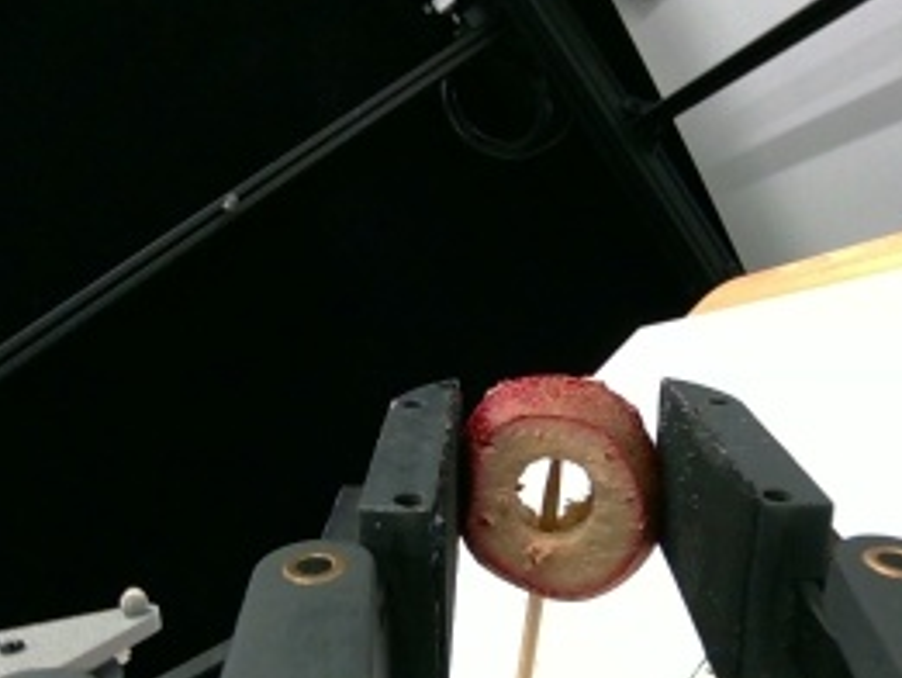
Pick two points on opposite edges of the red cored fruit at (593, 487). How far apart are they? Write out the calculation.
Physical size ≈ 2.4 cm
Edge pixels: (473, 484), (659, 490)
Apparent size = sqrt((659 - 473)^2 + (490 - 484)^2) = 186 px
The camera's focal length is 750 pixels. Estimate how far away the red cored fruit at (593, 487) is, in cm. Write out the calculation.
Depth = focal length * physical size / apparent size = 750 * 2.4 / 186 = 9.7 cm
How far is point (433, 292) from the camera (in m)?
1.322
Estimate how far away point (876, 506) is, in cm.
28.2
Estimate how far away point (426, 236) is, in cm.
132.2
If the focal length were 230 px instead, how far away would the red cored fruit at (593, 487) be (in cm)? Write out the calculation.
Depth = focal length * physical size / apparent size = 230 * 2.4 / 186 = 3.0 cm
